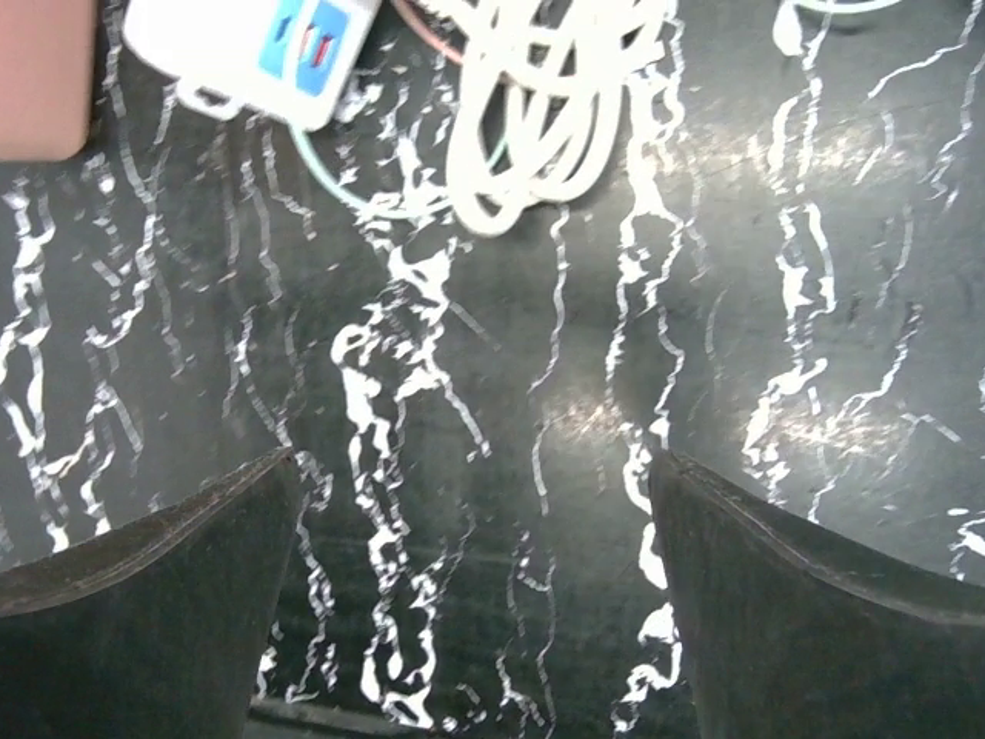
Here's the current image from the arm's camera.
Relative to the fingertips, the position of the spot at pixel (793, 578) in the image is lower.
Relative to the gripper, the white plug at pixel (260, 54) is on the left.
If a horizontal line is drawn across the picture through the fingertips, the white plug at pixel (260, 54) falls above it.
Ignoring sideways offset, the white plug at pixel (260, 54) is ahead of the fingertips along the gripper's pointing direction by 6.5in.
